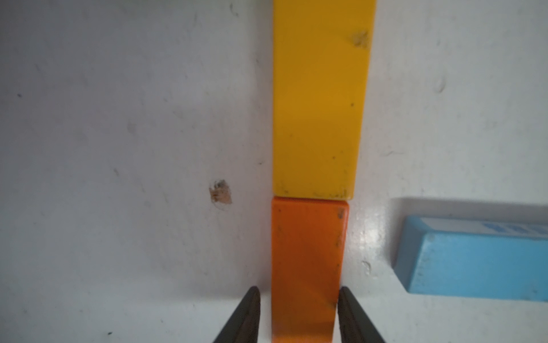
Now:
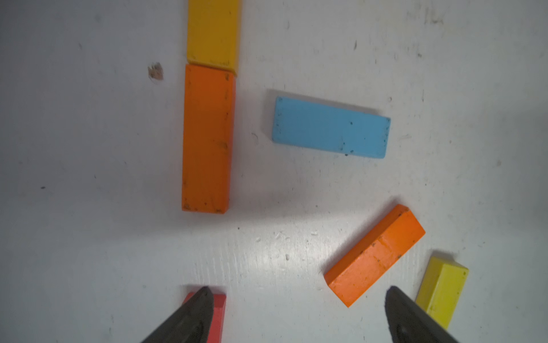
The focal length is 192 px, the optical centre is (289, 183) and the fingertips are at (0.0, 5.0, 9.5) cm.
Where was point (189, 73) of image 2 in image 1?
[278, 214]
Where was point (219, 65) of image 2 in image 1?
[328, 197]
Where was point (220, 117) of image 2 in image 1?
[327, 272]
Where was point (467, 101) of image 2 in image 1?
out of view
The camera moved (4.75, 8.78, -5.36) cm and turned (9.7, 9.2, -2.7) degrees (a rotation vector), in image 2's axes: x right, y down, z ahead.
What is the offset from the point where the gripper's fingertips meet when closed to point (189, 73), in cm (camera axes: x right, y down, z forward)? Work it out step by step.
In image 1: (278, 214)
Lens distortion: small
With the camera's turn undone = (278, 214) rotated by (-9.7, -9.2, 2.7) degrees = (243, 249)
Shift in y = 249 - 73 = 176 px
Pixels from centre = 249 - 183 = 66 px
Depth = (focal length · move down - pixels from centre · move ahead) / shift = (192 · 8.78 - 66 · (-5.36)) / 176 = (1685.76 - (-353.76)) / 176 = 2039.52 / 176 = 11.6 cm
Right of the camera ≈ -6.1 cm
Down from the camera ≈ -6.2 cm
Offset = (right, down, depth) - fingertips = (-6.1, -6.2, 11.6) - (0.0, 5.0, 9.5) = (-6.1, -11.2, 2.1) cm
Would closing now pinch that exact spot? no
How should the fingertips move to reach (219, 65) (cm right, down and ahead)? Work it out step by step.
In image 1: (328, 197)
Lens distortion: small
With the camera's turn undone = (328, 197) rotated by (-9.7, -9.2, 2.7) degrees = (296, 231)
Shift in y = 231 - 65 = 166 px
Pixels from centre = 231 - 183 = 48 px
Depth = (focal length · move down - pixels from centre · move ahead) / shift = (192 · 8.78 - 48 · (-5.36)) / 166 = (1685.76 - (-257.28)) / 166 = 1943.04 / 166 = 11.7 cm
Right of the camera ≈ -4.4 cm
Down from the camera ≈ -6.8 cm
Offset = (right, down, depth) - fingertips = (-4.4, -6.8, 11.7) - (0.0, 5.0, 9.5) = (-4.4, -11.8, 2.2) cm
Would closing now pinch that exact spot? no
